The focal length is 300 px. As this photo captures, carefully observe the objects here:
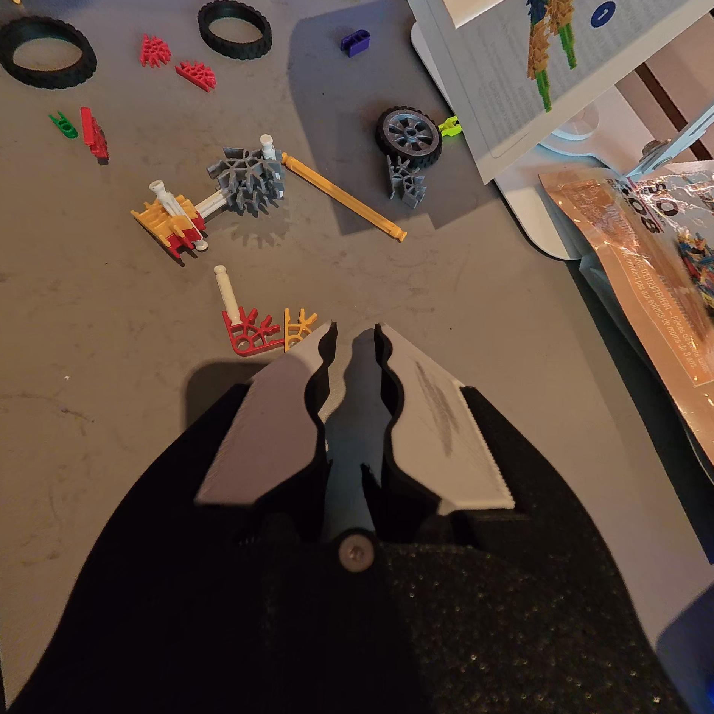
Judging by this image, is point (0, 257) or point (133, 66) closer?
point (0, 257)

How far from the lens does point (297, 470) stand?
0.226 feet

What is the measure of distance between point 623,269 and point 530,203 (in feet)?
0.232

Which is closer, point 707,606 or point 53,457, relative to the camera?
point 53,457

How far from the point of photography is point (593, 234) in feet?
0.621

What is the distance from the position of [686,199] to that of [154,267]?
371 millimetres

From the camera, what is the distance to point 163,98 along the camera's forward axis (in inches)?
7.15

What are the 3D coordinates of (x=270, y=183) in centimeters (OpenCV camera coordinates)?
(-4.5, -9.2, 16.2)

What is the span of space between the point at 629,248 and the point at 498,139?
119 millimetres

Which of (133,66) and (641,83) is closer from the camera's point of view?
(133,66)

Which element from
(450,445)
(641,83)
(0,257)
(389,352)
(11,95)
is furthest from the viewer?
(641,83)

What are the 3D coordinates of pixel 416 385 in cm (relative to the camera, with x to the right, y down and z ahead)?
(1.9, 0.9, 9.6)

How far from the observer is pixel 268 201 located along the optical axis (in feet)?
0.565

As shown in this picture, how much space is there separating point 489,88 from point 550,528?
0.178m

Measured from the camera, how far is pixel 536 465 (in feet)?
0.232

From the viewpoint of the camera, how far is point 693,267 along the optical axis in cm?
20.9

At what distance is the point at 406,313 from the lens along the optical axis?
0.171 metres

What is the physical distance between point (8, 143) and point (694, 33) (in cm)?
60.6

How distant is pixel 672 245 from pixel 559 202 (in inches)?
3.61

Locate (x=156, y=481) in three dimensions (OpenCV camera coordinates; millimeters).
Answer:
(-43, 27, 67)

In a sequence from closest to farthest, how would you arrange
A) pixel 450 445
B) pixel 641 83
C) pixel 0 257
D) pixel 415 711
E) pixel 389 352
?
pixel 415 711 < pixel 450 445 < pixel 389 352 < pixel 0 257 < pixel 641 83

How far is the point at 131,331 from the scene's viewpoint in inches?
5.63

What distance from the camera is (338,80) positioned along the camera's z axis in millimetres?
211
